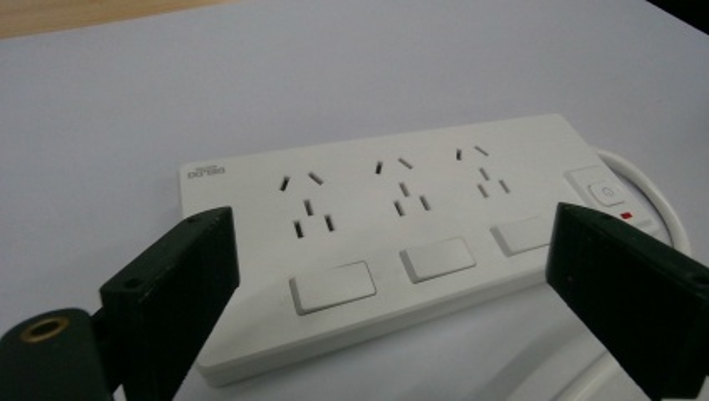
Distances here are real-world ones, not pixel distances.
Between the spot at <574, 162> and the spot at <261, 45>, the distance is 8.3 inches.
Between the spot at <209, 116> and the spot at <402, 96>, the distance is 4.8 inches.
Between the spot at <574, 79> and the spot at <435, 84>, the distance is 4.9 inches.
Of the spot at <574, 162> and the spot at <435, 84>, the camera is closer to the spot at <574, 162>.
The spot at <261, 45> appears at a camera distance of 9.9 inches.
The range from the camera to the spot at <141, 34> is 9.4 inches.
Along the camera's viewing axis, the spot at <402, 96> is 9.5 inches out.
